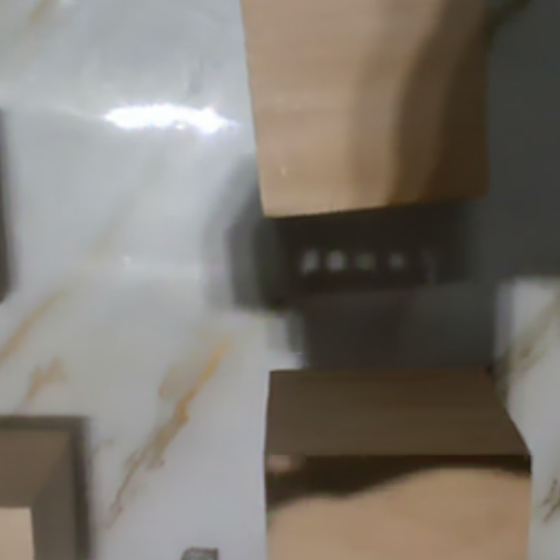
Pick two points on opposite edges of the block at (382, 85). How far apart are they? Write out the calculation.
Real span ≈ 5.9 cm
Edges: (253, 99), (484, 75)
Span in pixels = √((484 − 253)² + (99 − 75)²) = 232 px
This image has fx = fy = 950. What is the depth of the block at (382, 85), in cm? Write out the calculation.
Distance from the camera = focal length × real span / span in pixels = 950 × 5.9 / 232 = 24.2 cm
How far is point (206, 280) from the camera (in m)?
0.320
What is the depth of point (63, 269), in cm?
32.0
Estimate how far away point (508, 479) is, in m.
0.211
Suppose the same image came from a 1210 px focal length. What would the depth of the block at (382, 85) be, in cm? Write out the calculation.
Distance from the camera = focal length × real span / span in pixels = 1210 × 5.9 / 232 = 30.8 cm
